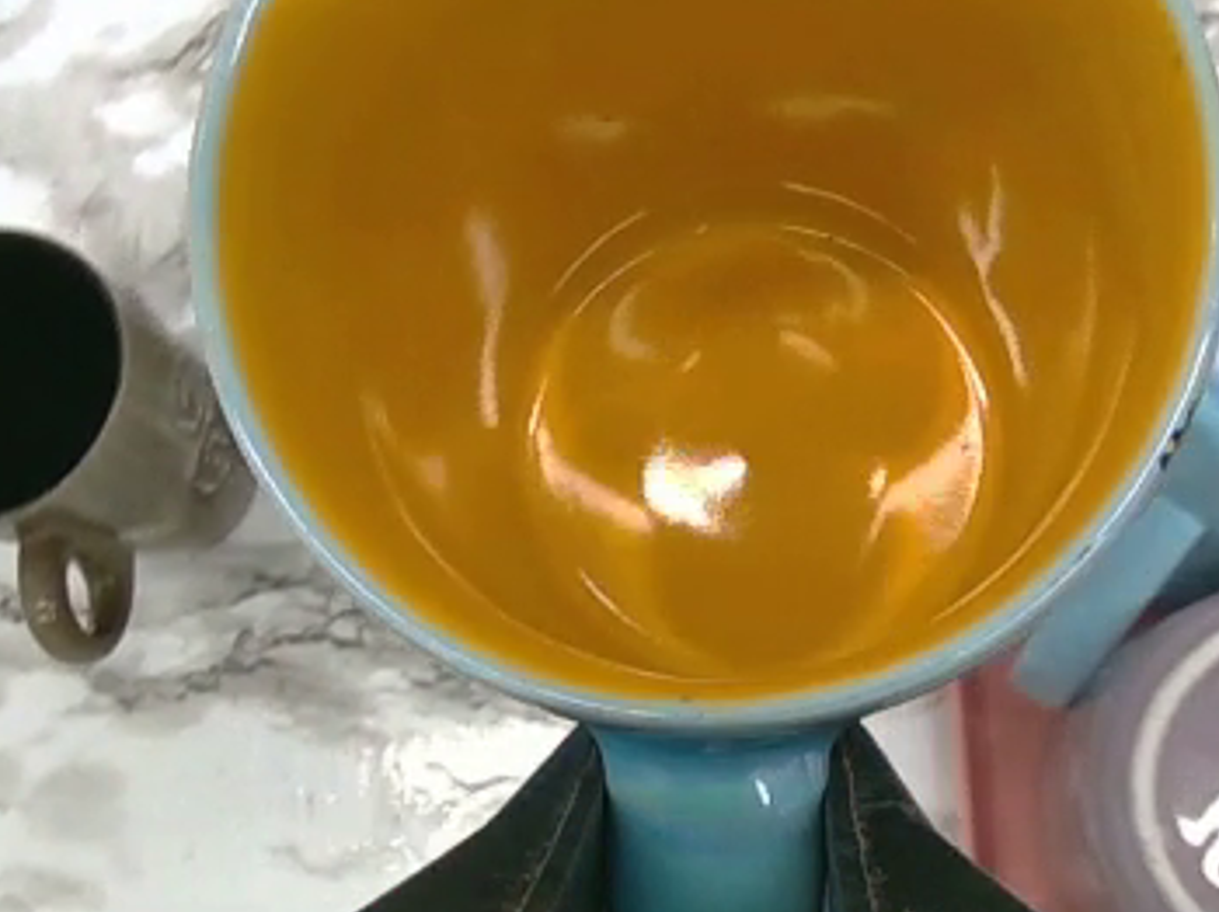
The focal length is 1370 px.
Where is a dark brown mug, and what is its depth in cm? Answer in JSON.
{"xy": [15, 402], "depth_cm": 32.2}
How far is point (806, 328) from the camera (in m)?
0.160
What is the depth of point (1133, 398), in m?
0.117
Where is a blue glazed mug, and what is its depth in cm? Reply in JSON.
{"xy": [712, 182], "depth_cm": 15.5}
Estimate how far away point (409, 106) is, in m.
0.128
